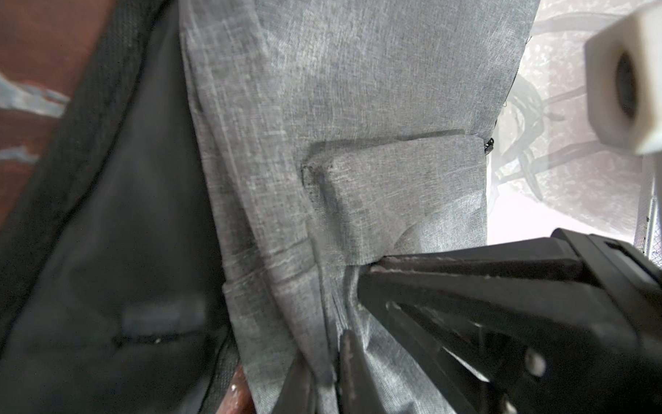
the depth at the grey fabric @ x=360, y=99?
11.6 centimeters

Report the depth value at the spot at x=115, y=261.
7.4 centimeters

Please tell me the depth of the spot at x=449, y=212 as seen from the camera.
17.4 centimeters

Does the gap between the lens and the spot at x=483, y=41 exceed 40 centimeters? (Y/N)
N

